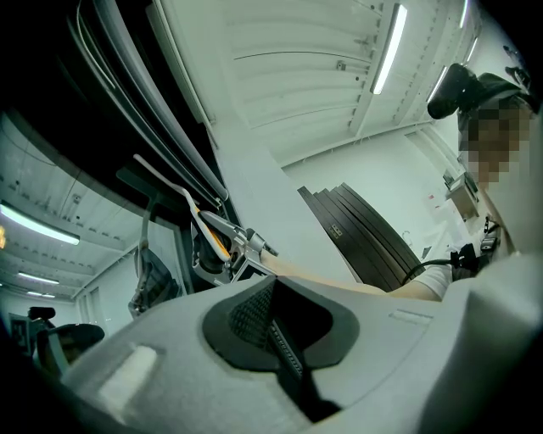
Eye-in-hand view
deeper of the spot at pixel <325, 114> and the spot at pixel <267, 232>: The spot at pixel <325, 114>.
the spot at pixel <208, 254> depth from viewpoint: 21.2 centimeters.
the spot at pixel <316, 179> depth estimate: 184.1 centimeters.
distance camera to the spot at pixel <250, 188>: 47.6 centimeters.
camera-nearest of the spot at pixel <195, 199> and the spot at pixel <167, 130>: The spot at pixel <167, 130>.
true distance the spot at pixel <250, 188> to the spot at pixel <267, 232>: 18.5 centimeters.
